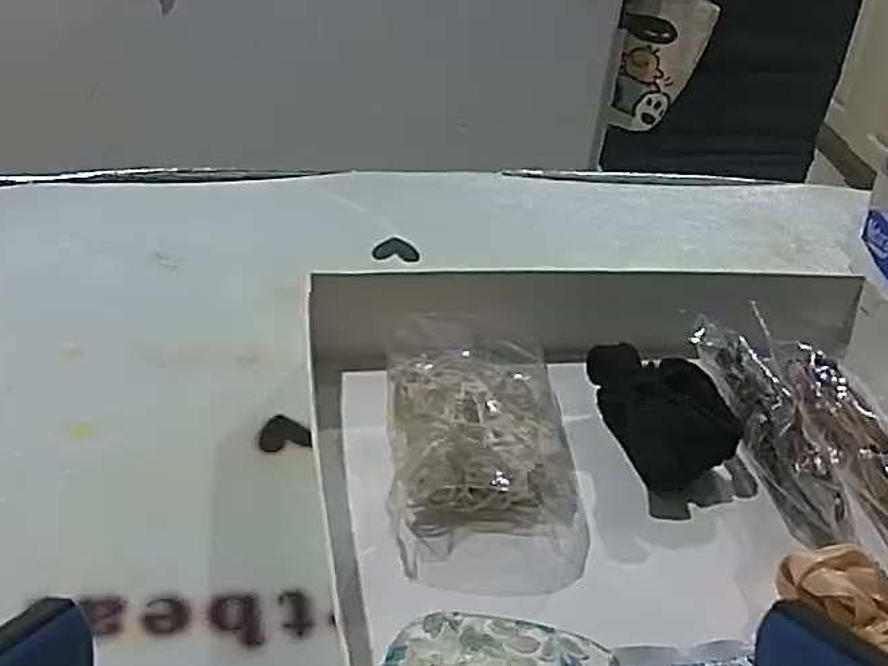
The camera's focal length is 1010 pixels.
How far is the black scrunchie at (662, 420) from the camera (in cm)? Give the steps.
Real size ≈ 7.6 cm
Edges: (621, 343), (707, 477)
Apparent size = √((707 − 621)² + (477 − 343)²) = 159 px
Distance = focal length × real size ÷ apparent size = 1010 × 7.6 ÷ 159 = 48.3 cm
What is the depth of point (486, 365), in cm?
49.1
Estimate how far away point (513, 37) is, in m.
1.25
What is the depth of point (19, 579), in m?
0.38
